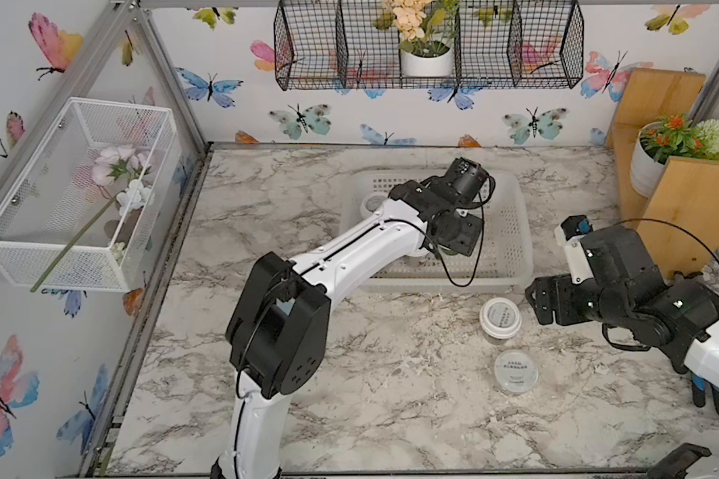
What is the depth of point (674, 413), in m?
0.846
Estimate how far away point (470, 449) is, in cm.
81.2
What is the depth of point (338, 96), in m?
1.156
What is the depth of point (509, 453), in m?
0.808
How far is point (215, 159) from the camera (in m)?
1.215
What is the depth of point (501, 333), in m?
0.862
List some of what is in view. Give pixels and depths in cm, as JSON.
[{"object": "wooden corner shelf", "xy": [697, 205], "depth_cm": 85.1}, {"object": "white pot beige flowers", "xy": [426, 49], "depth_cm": 94.0}, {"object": "white pot green plant", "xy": [670, 136], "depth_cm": 91.5}, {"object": "yogurt cup without cap", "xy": [516, 371], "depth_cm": 83.5}]
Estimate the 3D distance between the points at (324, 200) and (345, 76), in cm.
29.0
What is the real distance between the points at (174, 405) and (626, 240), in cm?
76.3
